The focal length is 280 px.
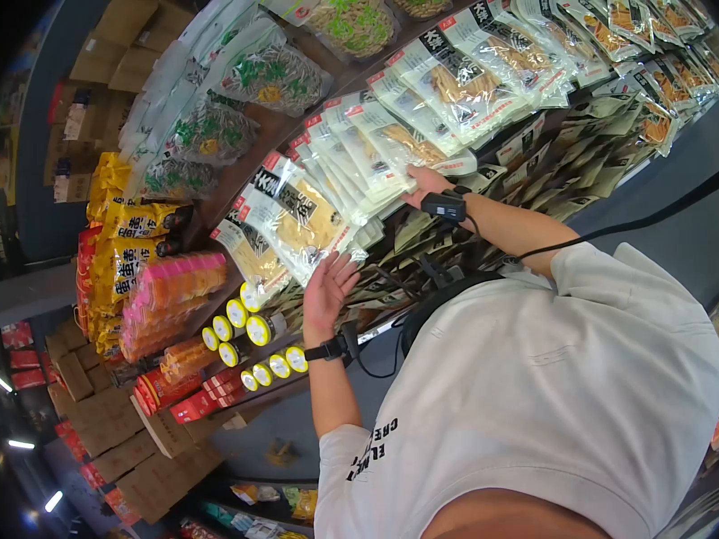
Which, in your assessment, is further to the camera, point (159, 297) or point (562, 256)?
point (159, 297)

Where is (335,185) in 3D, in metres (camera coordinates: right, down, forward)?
(-0.054, -0.184, 0.585)

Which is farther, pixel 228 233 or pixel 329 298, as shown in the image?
pixel 228 233

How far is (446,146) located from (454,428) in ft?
1.684

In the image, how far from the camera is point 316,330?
1.579ft

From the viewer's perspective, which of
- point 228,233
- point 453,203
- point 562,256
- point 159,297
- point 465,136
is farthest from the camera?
point 228,233

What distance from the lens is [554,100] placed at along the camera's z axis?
1.284ft

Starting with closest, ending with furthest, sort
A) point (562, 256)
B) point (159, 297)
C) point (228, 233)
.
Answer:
point (562, 256) → point (159, 297) → point (228, 233)

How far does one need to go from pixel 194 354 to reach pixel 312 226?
2.679 ft

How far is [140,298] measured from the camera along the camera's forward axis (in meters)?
0.624

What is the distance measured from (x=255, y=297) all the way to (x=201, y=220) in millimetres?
296

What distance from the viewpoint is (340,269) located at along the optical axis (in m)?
0.567

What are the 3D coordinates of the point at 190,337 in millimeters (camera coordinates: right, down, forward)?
(-783, 305, 1070)

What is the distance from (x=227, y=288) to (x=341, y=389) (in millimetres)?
608

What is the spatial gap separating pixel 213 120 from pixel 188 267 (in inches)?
16.39

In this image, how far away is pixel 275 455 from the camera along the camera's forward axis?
2.042 m

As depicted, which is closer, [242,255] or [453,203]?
[453,203]

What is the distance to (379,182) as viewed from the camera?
51.9cm

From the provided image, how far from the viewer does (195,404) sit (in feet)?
3.723

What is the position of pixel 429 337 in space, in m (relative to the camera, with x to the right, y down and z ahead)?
(0.096, 0.094, 0.364)

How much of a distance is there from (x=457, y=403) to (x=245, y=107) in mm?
789

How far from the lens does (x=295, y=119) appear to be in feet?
1.819

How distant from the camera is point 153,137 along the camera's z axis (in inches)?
17.33
